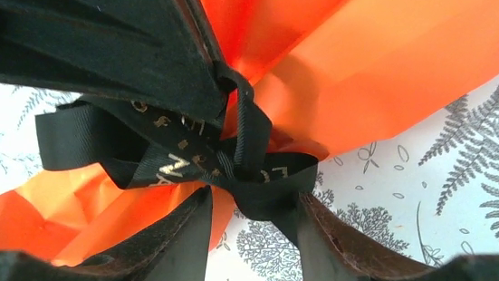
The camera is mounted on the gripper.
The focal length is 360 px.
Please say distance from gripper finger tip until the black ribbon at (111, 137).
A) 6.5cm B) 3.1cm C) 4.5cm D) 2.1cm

A

